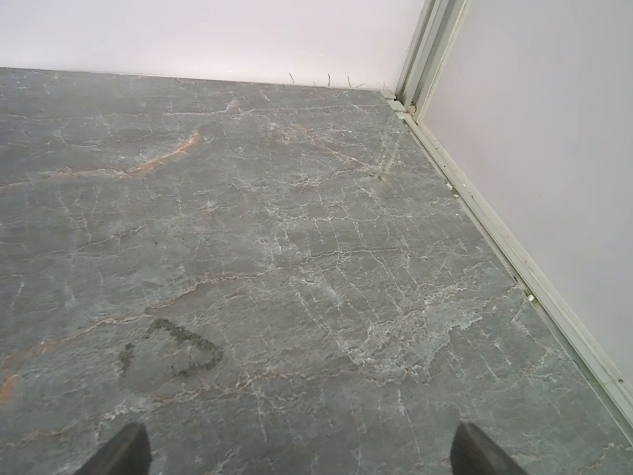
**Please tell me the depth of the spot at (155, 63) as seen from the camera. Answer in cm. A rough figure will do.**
roughly 39 cm

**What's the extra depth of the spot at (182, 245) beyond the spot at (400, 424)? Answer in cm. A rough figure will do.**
roughly 5 cm

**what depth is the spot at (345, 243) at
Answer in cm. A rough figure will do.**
roughly 25 cm

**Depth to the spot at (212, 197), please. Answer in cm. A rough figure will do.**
roughly 26 cm

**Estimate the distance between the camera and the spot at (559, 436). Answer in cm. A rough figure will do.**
roughly 19 cm

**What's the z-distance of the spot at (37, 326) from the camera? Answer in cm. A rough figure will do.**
roughly 17 cm

